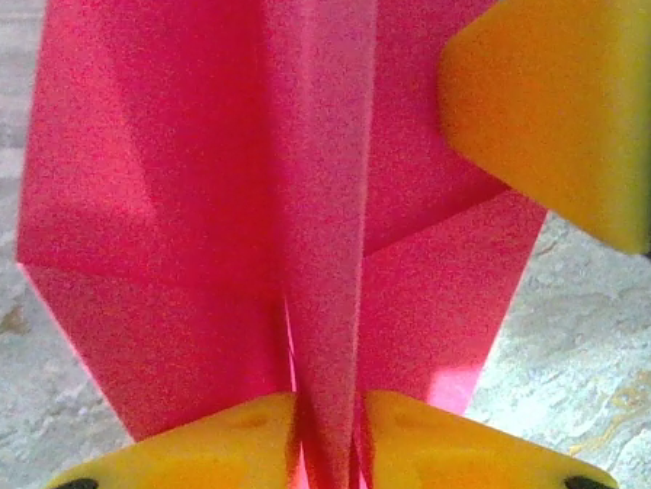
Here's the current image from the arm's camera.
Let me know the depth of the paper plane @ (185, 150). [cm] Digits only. 9.2
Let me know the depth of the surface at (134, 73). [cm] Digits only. 8.8
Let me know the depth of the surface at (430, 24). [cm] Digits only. 10.3
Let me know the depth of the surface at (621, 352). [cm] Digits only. 14.7
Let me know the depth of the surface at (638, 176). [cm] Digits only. 5.6
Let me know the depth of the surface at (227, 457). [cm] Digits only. 7.2
